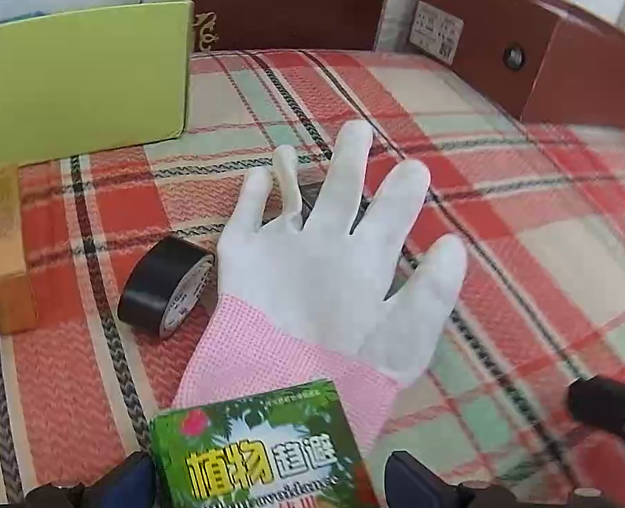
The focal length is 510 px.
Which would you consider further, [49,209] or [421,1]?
[421,1]

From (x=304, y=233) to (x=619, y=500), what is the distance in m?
0.193

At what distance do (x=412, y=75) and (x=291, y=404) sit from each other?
1.264 feet

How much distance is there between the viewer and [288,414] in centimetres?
14.7

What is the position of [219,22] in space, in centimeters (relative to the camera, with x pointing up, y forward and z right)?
(21.0, 42.1, -7.8)

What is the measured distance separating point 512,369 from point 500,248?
92 mm

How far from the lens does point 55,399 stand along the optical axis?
0.546ft

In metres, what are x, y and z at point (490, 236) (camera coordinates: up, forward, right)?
(0.013, 0.303, 0.110)

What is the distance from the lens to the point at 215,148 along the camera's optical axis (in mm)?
306

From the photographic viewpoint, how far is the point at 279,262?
0.222 metres

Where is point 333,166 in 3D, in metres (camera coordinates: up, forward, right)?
(0.043, 0.246, 0.011)

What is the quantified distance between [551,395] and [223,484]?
0.168 m

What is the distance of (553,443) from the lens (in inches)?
7.85

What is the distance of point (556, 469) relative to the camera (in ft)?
0.623

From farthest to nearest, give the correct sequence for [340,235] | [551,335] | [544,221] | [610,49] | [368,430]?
[610,49] > [544,221] > [551,335] > [340,235] > [368,430]

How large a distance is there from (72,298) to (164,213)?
0.231 ft

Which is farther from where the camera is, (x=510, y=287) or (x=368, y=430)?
(x=510, y=287)

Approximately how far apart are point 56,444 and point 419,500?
0.125 meters

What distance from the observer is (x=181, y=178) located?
0.278m

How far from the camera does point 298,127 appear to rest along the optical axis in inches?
13.56

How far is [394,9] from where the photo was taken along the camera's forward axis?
1.716 ft

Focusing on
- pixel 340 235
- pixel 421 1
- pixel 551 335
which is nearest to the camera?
pixel 340 235

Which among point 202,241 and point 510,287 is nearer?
point 202,241
